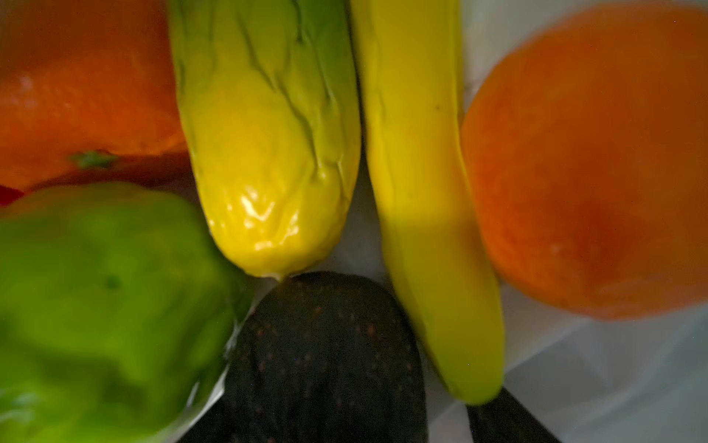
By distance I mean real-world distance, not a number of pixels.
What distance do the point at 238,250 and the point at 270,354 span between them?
26mm

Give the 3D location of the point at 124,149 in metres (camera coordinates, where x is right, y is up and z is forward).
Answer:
(-0.064, 0.021, 0.067)

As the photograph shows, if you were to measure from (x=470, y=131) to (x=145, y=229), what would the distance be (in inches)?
3.35

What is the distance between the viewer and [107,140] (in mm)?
63

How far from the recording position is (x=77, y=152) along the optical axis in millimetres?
64

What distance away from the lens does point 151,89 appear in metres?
0.062

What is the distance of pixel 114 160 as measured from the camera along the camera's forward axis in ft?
0.227

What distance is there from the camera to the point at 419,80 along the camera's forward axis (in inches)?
2.43

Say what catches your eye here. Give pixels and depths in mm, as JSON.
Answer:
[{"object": "yellow-green mango", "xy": [267, 153], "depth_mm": 56}, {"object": "green fruit", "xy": [106, 307], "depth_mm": 56}, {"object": "banana", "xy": [429, 230], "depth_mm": 66}, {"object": "dark avocado", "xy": [325, 356], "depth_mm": 63}]

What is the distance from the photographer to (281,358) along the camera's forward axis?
2.49 inches

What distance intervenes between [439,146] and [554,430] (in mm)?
107

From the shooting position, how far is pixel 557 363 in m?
0.090

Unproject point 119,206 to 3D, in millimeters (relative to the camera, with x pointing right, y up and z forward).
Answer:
(-62, 6, 64)

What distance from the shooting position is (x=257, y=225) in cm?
6.1

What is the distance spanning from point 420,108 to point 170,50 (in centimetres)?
6.3
